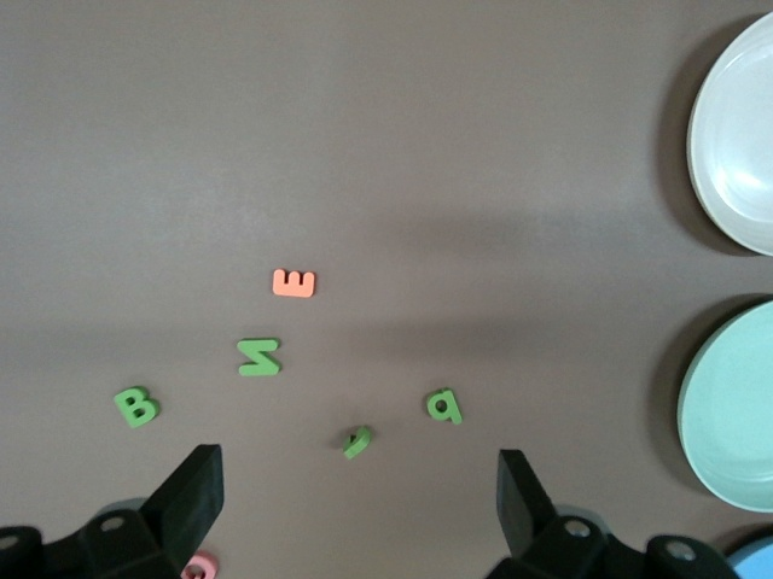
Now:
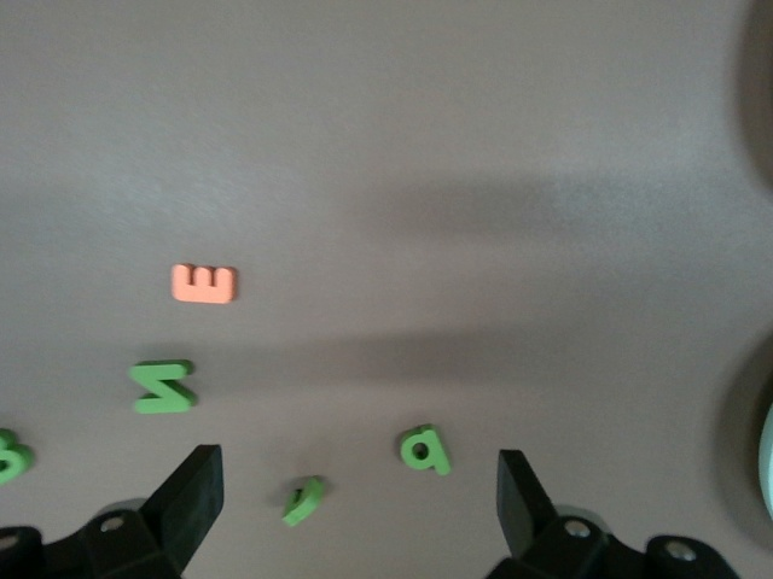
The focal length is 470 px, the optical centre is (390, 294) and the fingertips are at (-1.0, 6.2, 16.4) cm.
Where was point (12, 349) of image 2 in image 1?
[152, 327]
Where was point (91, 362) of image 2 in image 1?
[209, 338]
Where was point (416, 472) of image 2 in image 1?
[438, 422]
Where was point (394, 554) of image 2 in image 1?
[420, 485]
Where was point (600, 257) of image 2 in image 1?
[567, 270]
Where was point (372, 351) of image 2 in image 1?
[408, 334]
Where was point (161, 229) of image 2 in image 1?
[265, 244]
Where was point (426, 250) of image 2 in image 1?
[448, 263]
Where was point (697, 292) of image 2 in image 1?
[634, 296]
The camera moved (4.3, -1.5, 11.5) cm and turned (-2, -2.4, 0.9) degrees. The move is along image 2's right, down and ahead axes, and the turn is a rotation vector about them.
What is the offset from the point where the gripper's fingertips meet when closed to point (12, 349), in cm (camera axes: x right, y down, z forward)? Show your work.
Same point in image 1: (152, 327)
Lens distortion: small
Without the rotation = (152, 327) rotated by (2, 2.4, -0.9) degrees = (177, 314)
Shift in x = 177 - 12 = 165 px
Pixels from centre = 177 - 390 = -213 px
Depth = (focal length · move right - pixels from centre · move ahead) / shift = (470 · 4.3 - (-213) · 11.5) / 165 = (2021 - (-2449.5)) / 165 = 4470.5 / 165 = 27.1 cm
Right of the camera ≈ -22.1 cm
Down from the camera ≈ 3.2 cm
From the fingertips = (right, down, depth) - fingertips = (-22.1, 3.2, 27.1) - (-1.0, 6.2, 16.4) = (-21.1, -3.0, 10.7) cm
Would closing now pinch that exact spot? no
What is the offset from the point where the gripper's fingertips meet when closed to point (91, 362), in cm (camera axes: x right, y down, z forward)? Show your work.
Same point in image 1: (209, 338)
Lens distortion: small
Without the rotation = (209, 338) rotated by (2, 2.4, -0.9) degrees = (232, 324)
Shift in x = 232 - 91 = 141 px
Pixels from centre = 232 - 390 = -158 px
Depth = (focal length · move right - pixels from centre · move ahead) / shift = (470 · 4.3 - (-158) · 11.5) / 141 = (2021 - (-1817)) / 141 = 3838 / 141 = 27.2 cm
Right of the camera ≈ -17.5 cm
Down from the camera ≈ 4.0 cm
From the fingertips = (right, down, depth) - fingertips = (-17.5, 4.0, 27.2) - (-1.0, 6.2, 16.4) = (-16.5, -2.2, 10.8) cm
Would closing now pinch that exact spot? no
